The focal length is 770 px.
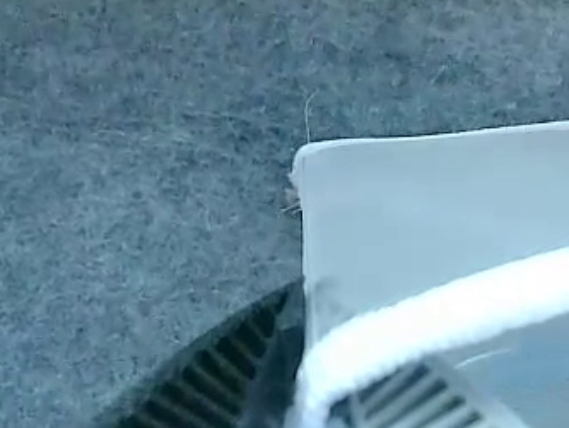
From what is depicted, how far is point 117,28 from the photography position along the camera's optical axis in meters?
0.275

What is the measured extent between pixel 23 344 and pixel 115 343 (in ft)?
0.101

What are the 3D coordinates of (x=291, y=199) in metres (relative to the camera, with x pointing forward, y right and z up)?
(0.266, 0.002, 0.005)

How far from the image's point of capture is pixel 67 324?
267 mm

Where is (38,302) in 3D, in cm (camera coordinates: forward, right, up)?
(26.8, -8.3, -3.0)

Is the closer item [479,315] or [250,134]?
[479,315]

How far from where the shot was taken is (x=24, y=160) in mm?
272

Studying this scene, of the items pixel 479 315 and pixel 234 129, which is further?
pixel 234 129

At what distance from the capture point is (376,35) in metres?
0.269

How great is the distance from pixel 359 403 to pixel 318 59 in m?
0.184

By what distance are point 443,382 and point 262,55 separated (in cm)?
18.6

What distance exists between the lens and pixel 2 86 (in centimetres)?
27.5

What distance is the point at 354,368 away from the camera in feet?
0.346

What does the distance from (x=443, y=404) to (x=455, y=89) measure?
0.184 meters

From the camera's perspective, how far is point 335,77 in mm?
269

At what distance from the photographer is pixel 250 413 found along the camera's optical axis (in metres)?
0.105

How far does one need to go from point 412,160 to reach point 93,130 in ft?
0.364

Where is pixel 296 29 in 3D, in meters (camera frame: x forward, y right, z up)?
(0.271, 0.004, 0.065)

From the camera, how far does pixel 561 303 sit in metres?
0.101

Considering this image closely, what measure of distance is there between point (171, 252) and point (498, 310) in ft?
0.583
